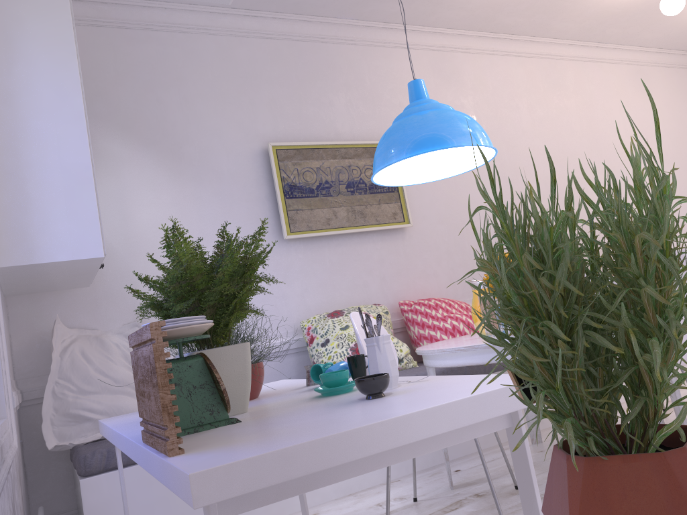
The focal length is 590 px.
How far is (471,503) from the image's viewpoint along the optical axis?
2.41m

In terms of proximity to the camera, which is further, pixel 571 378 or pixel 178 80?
pixel 178 80

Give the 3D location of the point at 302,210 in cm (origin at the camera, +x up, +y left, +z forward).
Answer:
(30, 26, 380)

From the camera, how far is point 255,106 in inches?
152

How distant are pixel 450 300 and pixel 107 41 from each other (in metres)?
2.65

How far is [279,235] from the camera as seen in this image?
376cm

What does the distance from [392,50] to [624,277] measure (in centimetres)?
438

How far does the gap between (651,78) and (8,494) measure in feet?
20.6

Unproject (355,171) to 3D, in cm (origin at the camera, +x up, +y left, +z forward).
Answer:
(58, -8, 403)

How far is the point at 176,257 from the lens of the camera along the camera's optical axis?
1.41 meters

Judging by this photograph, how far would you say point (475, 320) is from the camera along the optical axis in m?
2.71

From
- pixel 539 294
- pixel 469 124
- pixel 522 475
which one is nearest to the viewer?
pixel 539 294

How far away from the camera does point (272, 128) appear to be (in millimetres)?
3882

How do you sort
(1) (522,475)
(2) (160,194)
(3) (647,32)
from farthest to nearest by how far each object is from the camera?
(3) (647,32) → (2) (160,194) → (1) (522,475)

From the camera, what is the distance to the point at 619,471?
37cm

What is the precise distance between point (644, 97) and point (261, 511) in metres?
5.25

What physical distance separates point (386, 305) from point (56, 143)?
7.60 ft

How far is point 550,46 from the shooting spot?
206 inches

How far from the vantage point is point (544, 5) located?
4572 mm

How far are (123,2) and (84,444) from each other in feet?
8.21

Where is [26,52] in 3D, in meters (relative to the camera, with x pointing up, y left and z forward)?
(0.82, 1.27, 2.39)

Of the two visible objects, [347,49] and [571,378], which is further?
[347,49]

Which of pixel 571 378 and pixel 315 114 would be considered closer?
pixel 571 378
